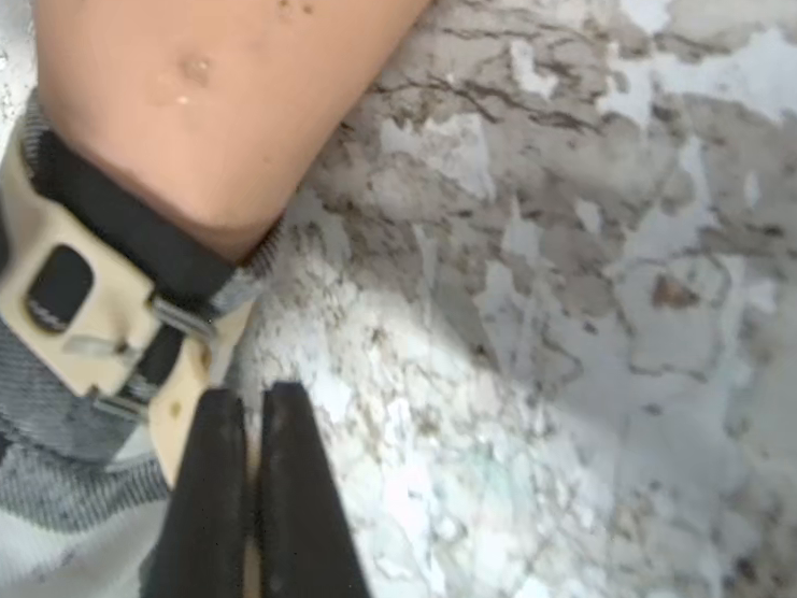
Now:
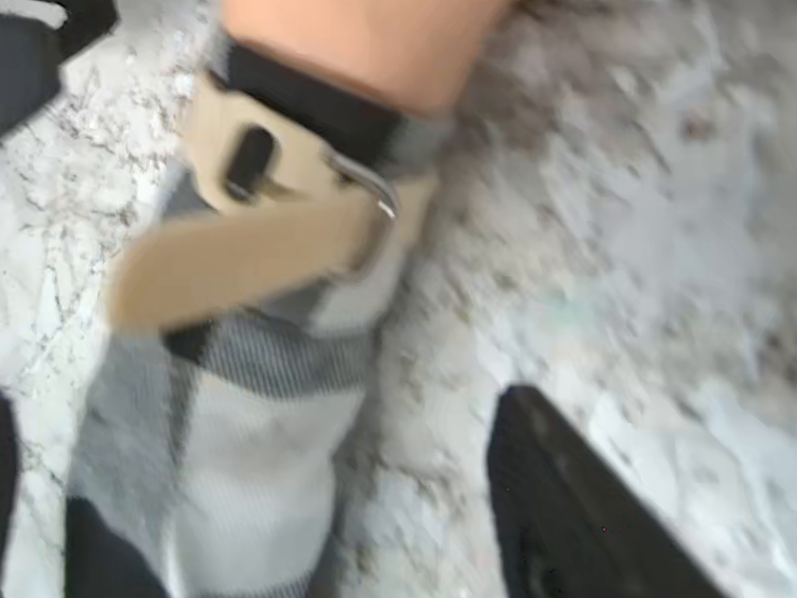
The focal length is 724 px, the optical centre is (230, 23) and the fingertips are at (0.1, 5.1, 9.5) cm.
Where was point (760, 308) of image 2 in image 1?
[733, 526]
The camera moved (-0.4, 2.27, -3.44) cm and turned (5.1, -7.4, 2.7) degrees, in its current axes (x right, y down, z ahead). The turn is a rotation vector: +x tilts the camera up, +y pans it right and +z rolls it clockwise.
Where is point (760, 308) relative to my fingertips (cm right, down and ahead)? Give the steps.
Same point in image 1: (733, 526)
Lens distortion: small
Without the rotation = (733, 526) rotated by (-5.1, 7.4, -2.7) degrees = (964, 664)
Shift in y = 664 − 308 = 356 px
Pixels from centre = 664 − 23 = 641 px
Depth = (focal length × move down − pixels from centre × move ahead) / shift = (724 × 2.27 − 641 × (-3.44)) / 356 = (1643.48 − (-2205.04)) / 356 = 3848.52 / 356 = 10.8 cm
Right of the camera ≈ 7.9 cm
Down from the camera ≈ 4.0 cm
Offset = (right, down, depth) − fingertips = (7.9, 4.0, 10.8) − (0.1, 5.1, 9.5) = (7.8, -1.1, 1.3) cm
Between the fingers? no
